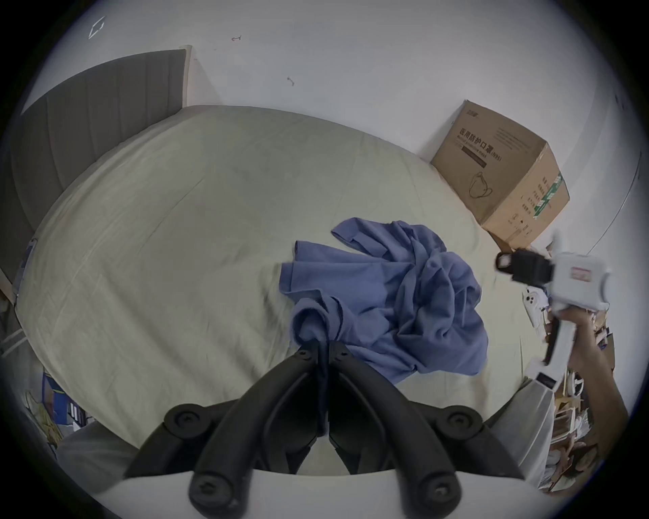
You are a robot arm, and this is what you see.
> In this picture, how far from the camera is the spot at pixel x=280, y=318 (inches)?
roughly 7.8 inches
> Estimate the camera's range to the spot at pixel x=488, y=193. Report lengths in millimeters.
roughly 594 millimeters
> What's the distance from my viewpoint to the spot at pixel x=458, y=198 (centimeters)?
roughly 71.9 centimeters
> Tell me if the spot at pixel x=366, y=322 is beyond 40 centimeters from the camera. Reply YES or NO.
NO
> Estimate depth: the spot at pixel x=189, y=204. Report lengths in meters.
roughly 0.253 meters
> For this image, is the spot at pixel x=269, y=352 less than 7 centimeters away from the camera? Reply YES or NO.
NO
